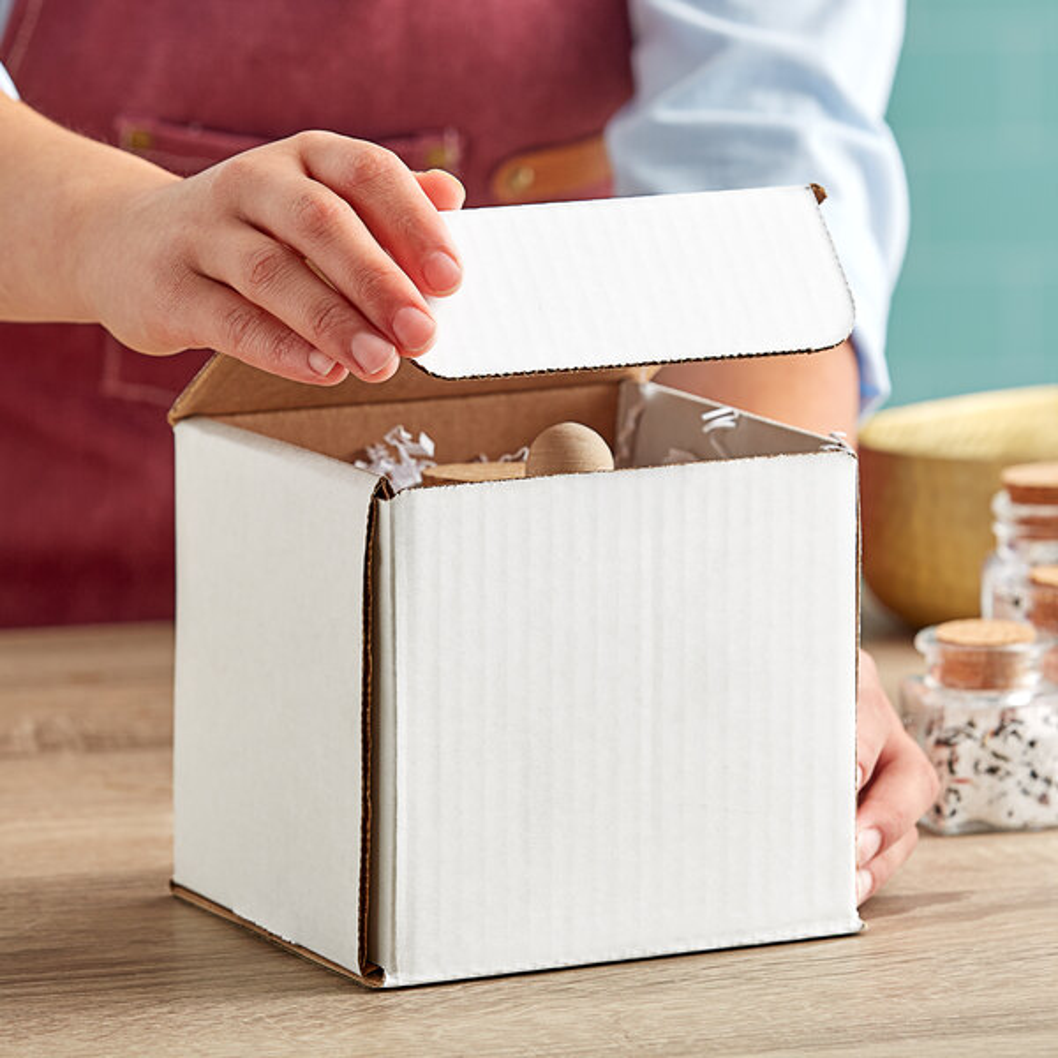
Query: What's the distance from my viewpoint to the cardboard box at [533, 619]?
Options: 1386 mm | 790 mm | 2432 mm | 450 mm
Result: 790 mm
